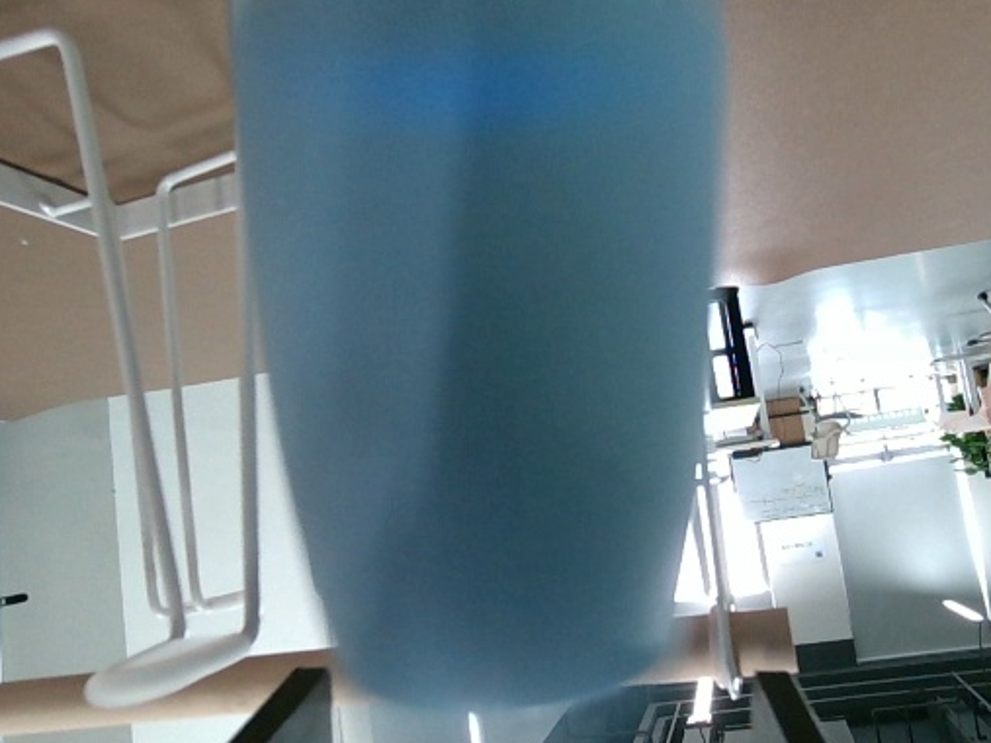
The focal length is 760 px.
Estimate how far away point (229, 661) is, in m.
0.167
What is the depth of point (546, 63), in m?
0.130
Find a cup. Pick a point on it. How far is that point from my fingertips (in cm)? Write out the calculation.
Where the fingertips would meet: at (546, 688), depth ≈ 16.4 cm
Cup: at (477, 317), depth ≈ 13.0 cm
Forward = object depth - fingertip depth = 13.0 - 16.4 = -3.4 cm
Right of the fingertips ≈ -1.0 cm
Down from the fingertips ≈ -7.7 cm
Distance = √(forward² + right² + down²) = √((-3.4)² + (-1.0)² + (-7.7)²) = 8.5 cm
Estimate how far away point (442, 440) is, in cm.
13.0
